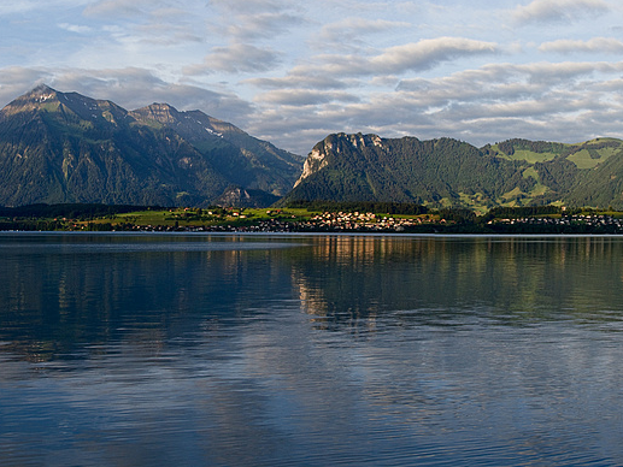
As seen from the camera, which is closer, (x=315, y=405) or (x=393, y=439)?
(x=393, y=439)

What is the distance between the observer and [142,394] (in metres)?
24.0

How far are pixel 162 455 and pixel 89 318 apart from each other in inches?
1046

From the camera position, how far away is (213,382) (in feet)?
83.3

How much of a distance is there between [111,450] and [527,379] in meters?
11.2

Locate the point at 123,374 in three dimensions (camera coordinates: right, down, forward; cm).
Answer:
(-506, 398, 2715)

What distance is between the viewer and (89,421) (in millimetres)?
20926

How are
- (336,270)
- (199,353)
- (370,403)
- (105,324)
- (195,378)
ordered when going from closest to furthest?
(370,403) < (195,378) < (199,353) < (105,324) < (336,270)

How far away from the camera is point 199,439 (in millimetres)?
18696

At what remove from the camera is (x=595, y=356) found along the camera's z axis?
91.2 ft

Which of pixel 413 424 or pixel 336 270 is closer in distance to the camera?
pixel 413 424

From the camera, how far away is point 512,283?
61.7 meters

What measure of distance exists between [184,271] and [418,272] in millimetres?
19409

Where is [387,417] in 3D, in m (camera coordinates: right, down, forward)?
(1.74, 4.08, 20.07)

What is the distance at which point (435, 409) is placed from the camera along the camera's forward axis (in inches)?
813

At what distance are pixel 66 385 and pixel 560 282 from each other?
44.2 metres

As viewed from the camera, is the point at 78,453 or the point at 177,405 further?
the point at 177,405

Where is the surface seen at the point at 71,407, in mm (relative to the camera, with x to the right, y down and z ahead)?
(-5329, 4026, 22609)

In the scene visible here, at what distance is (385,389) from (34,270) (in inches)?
2550

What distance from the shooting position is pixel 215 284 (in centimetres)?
6332

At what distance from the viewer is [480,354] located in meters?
29.0

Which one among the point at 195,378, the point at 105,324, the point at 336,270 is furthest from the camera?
the point at 336,270

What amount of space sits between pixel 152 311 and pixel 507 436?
3044 cm
